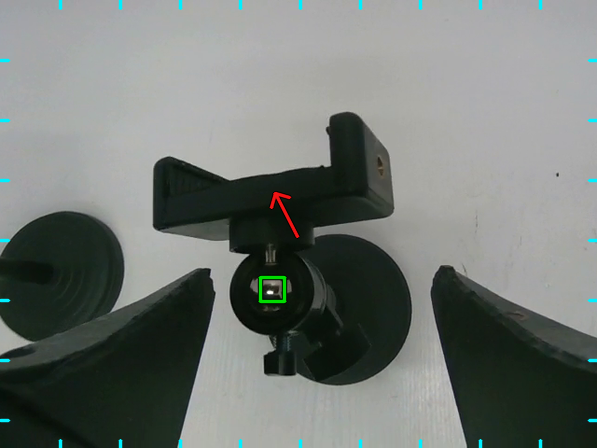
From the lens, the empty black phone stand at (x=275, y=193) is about 11 centimetres away.
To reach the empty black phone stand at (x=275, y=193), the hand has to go left.
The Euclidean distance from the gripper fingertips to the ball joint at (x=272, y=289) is 3 centimetres.
